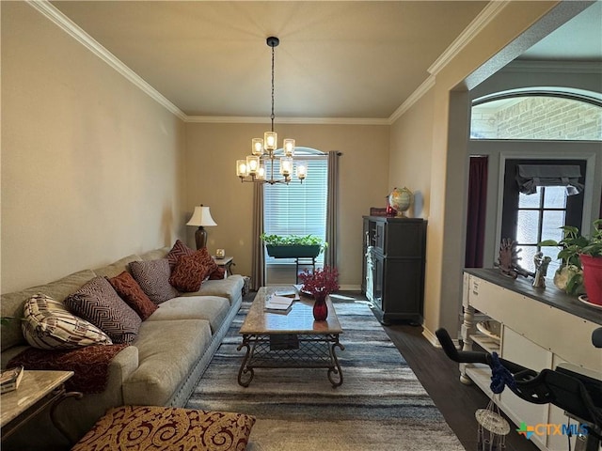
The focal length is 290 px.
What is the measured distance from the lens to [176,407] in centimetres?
193

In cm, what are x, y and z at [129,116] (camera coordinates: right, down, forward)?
(-196, -125, 331)

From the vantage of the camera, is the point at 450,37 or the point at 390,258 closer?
the point at 450,37

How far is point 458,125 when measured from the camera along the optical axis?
113 inches

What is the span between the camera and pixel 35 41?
210cm

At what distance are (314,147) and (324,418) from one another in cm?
400

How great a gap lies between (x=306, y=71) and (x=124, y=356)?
3.10 metres

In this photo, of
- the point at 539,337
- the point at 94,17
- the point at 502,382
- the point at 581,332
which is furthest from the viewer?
the point at 94,17

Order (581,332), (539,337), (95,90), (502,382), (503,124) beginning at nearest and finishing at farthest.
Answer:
(502,382), (581,332), (539,337), (95,90), (503,124)

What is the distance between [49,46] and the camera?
2.23m

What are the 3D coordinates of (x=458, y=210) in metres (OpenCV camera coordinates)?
(1.59, -0.15, 2.93)

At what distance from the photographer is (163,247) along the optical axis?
4125mm

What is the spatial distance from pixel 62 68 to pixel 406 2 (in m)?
2.73

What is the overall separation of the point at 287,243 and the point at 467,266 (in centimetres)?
255

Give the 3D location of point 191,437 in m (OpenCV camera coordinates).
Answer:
(-0.55, 1.07, 1.47)

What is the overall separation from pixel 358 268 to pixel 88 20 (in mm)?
4597

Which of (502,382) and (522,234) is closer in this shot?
(502,382)

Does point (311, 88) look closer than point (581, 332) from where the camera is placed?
No

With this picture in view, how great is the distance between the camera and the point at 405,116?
4.29m

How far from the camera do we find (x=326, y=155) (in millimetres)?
5027

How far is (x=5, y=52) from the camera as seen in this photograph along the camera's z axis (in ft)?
6.18

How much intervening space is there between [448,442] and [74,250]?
3163 millimetres

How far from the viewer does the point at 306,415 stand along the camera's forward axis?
6.77 ft
